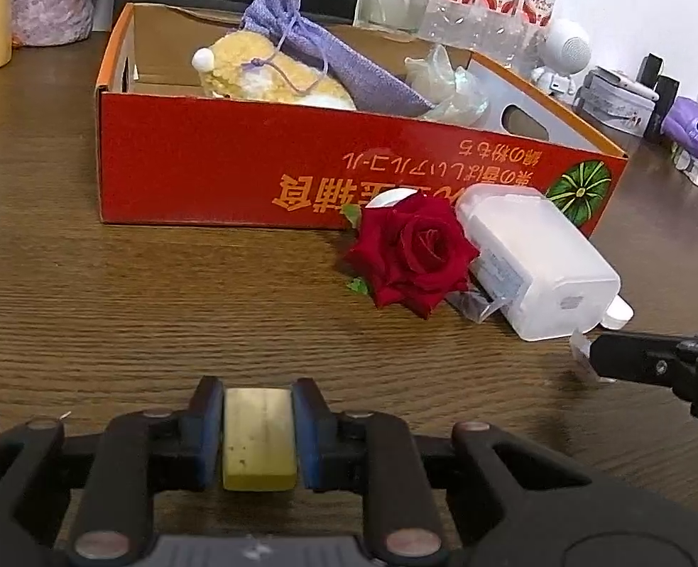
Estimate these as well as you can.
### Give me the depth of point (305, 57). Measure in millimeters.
319 millimeters

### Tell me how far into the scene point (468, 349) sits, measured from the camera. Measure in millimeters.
241 millimeters

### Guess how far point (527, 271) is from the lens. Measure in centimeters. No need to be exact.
24 centimeters

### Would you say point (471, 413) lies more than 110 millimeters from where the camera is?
Yep

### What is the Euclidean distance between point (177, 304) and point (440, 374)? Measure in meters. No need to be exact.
0.12 meters

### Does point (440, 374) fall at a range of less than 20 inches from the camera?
Yep

